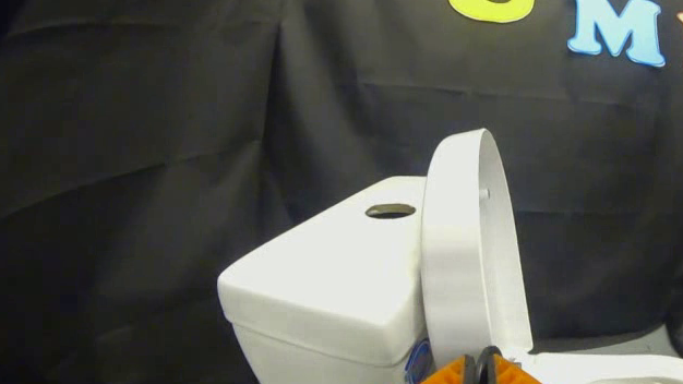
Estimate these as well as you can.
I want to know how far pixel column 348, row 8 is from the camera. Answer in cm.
96.5
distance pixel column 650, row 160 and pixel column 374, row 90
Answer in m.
0.897
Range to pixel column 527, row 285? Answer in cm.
96.2
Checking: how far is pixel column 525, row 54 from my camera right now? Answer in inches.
34.0
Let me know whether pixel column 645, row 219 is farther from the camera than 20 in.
yes
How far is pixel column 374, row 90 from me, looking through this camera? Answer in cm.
98.0
